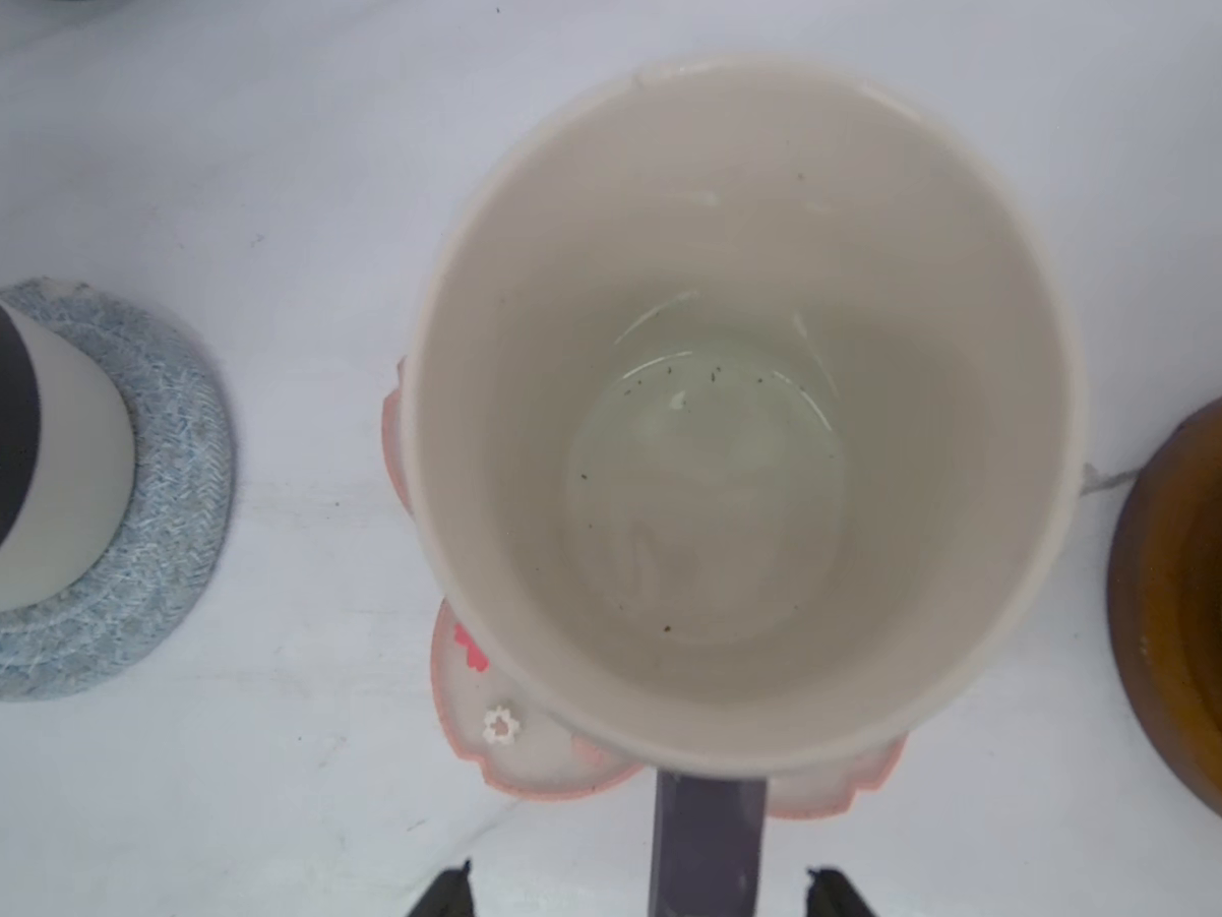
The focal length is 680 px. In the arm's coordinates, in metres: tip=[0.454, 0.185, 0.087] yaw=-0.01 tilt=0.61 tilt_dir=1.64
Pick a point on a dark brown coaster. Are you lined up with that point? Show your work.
Dark brown coaster: pixel (1205, 480)
Going straight down, the gripper lands at: (627, 905)
Error right in the image ~ 0.131 m
Error up in the image ~ 0.068 m
Image right, in the arm's axes = (cos(yaw), sin(yaw)) = (cos(-0.01), sin(-0.01)) = (1.000, -0.010)
Image up, in the arm's axes = (-sin(yaw), cos(yaw)) = (0.010, 1.000)
Move = error right * image right + error up * image up = 0.131 * (1.000, -0.010) + 0.068 * (0.010, 1.000) = (0.132, 0.067) m
New position = tip + move = (0.454, 0.185) + (0.132, 0.067) = (0.586, 0.252) m
Distance to move = sqrt(0.132**2 + 0.067**2) = 0.148 m
Lined up (within 0.02 m)? 0.148 >= 0.02, so no
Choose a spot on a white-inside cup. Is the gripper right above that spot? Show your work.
White-inside cup: pixel (656, 180)
Going straight down, the gripper lands at: (627, 905)
Error right in the image ~ 0.005 m
Error up in the image ~ 0.099 m
Image right, in the arm's axes = (cos(yaw), sin(yaw)) = (cos(-0.01), sin(-0.01)) = (1.000, -0.010)
Image up, in the arm's axes = (-sin(yaw), cos(yaw)) = (0.010, 1.000)
Move = error right * image right + error up * image up = 0.005 * (1.000, -0.010) + 0.099 * (0.010, 1.000) = (0.006, 0.099) m
New position = tip + move = (0.454, 0.185) + (0.006, 0.099) = (0.460, 0.284) m
Distance to move = sqrt(0.006**2 + 0.099**2) = 0.099 m
Lined up (within 0.02 m)? 0.099 >= 0.02, so no
